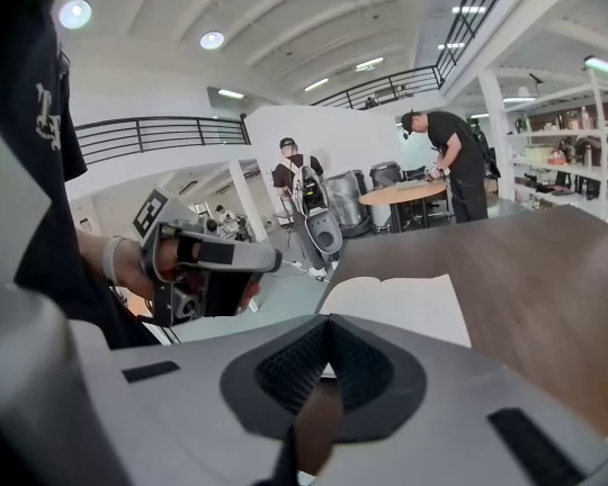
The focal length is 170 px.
Who is nearer to the camera, the book seen at (399, 295) or point (186, 329)? Use a full sentence.
=> Between point (186, 329) and the book seen at (399, 295), the nearer to the camera turns out to be the book seen at (399, 295).
How far away does point (171, 248) sit from the point where this was shot? Tell me briefly.
=> Point (171, 248) has a depth from the camera of 0.6 feet.
Could you figure out which of point (476, 168) and point (237, 131) is farther away? Use a full sentence.
=> When point (476, 168) and point (237, 131) are compared by camera distance, the farther is point (237, 131).
in the picture how much farther away point (239, 183) is than point (349, 228)
Use a full sentence.
=> With point (349, 228) set to zero depth, point (239, 183) sits at 5.6 feet.
How far away does point (205, 173) sit from the point where this was shot? Use a full sentence.
=> Seen from the camera, point (205, 173) lies at a depth of 17.0 feet.
